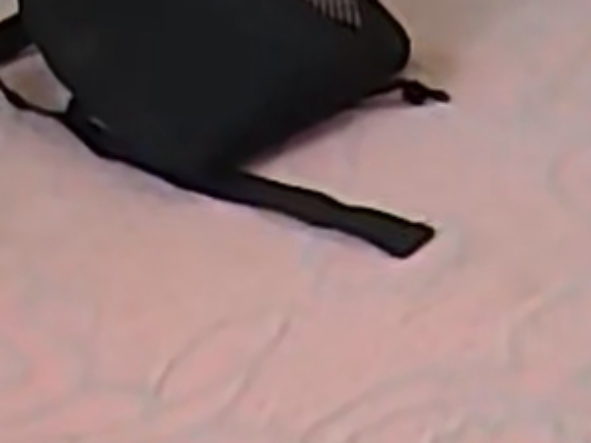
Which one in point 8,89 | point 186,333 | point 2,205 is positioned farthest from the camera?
point 8,89

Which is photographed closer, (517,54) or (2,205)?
(2,205)

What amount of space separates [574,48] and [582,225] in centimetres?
16.6

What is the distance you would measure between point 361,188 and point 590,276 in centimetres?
11.2

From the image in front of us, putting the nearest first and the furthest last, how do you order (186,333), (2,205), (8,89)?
(186,333), (2,205), (8,89)

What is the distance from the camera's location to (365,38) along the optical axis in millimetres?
744

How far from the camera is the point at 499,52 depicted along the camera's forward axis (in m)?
0.751

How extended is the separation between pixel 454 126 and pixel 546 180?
6.9 centimetres

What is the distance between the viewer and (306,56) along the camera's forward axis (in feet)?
2.371

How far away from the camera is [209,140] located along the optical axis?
2.232 ft

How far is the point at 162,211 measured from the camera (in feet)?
2.085

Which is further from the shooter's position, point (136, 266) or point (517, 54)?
point (517, 54)

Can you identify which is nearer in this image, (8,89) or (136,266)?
(136,266)

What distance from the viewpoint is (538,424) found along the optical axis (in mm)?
508

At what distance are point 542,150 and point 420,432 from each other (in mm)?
198

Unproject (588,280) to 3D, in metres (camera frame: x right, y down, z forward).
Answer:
(0.112, 0.023, 0.577)

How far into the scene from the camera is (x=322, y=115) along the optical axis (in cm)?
71.6

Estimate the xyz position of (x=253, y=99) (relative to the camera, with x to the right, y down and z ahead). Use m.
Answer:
(-0.020, -0.058, 0.701)

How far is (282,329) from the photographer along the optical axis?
56.3cm

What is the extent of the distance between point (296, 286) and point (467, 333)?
7.3 centimetres

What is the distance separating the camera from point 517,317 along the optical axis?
1.831ft

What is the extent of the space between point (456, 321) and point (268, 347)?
71mm

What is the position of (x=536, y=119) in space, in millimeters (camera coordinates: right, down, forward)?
(111, -47, 695)
